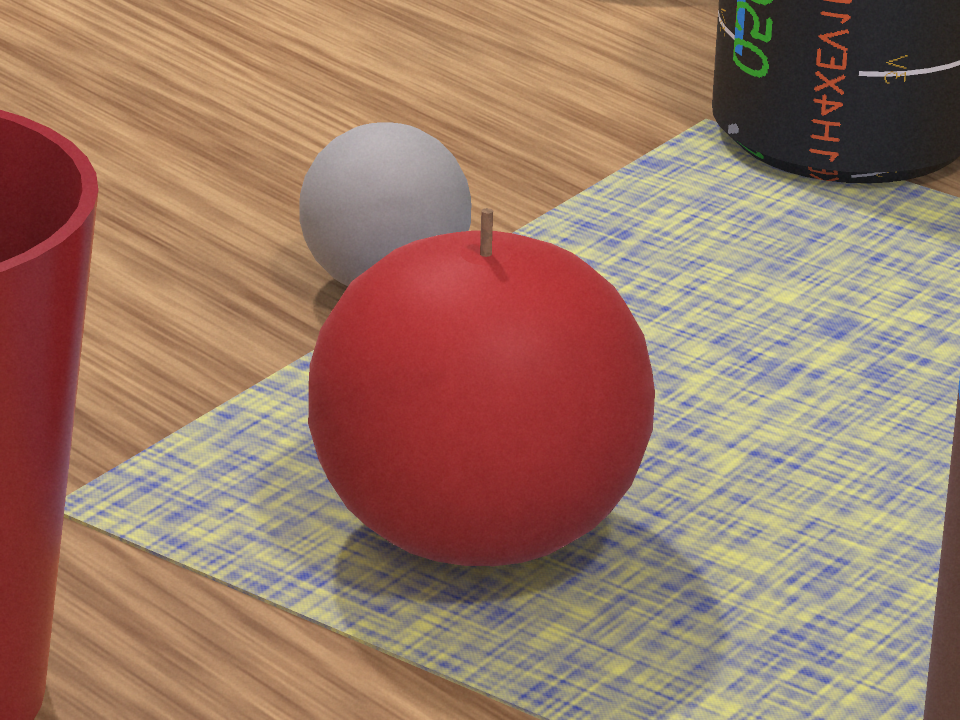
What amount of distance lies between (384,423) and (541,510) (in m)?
0.038

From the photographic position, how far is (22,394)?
66.2 centimetres

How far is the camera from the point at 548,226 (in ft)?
3.025

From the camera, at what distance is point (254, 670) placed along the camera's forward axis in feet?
2.411

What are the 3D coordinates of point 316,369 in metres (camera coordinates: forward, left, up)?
(0.756, 0.035, -0.002)

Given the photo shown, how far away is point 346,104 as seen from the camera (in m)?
0.989

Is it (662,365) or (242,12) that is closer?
(662,365)

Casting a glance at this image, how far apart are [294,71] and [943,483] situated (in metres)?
0.276

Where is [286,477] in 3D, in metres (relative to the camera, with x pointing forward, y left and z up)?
(0.804, 0.044, -0.027)

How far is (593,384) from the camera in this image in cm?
73.9

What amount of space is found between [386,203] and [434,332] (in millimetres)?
128

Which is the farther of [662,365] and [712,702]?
[662,365]

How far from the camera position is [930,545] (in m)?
0.786

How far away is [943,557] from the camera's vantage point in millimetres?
626

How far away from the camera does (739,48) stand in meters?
0.947

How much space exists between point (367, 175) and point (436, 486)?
143 mm

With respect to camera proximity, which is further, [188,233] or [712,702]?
[188,233]
